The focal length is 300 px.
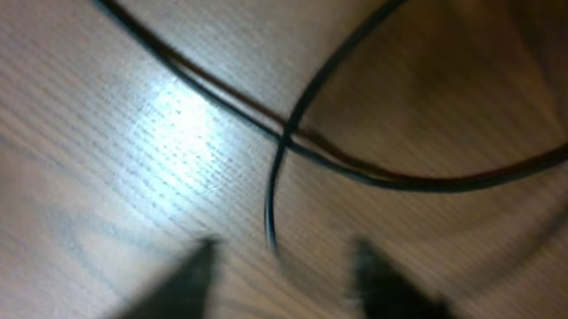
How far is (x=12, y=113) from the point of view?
15.3 cm

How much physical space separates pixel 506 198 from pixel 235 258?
14.9 centimetres

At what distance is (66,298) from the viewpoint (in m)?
0.214

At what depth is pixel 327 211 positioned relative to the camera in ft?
0.535

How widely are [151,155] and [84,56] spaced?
0.181 feet

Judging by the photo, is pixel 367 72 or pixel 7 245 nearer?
pixel 367 72

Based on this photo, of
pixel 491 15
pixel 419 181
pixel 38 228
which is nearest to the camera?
pixel 491 15

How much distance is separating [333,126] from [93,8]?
4.65 inches

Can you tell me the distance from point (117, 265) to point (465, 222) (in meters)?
0.210

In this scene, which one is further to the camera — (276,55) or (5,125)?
(5,125)

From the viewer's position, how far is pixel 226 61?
0.438 feet

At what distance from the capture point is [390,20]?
4.79 inches

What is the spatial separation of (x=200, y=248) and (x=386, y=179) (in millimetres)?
115

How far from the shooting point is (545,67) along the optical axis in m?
0.125

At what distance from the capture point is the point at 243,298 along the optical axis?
198 mm

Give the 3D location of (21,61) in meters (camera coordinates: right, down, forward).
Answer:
(-0.126, -0.047, 0.141)

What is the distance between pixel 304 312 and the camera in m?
0.198

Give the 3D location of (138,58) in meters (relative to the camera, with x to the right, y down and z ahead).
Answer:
(-0.066, -0.046, 0.136)

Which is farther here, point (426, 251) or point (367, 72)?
point (426, 251)

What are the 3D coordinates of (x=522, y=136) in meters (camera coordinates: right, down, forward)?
(0.107, -0.010, 0.137)

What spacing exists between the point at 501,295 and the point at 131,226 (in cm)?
22.1

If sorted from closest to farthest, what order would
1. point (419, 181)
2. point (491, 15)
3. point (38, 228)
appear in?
point (491, 15) → point (419, 181) → point (38, 228)

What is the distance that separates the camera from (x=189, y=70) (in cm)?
13.6
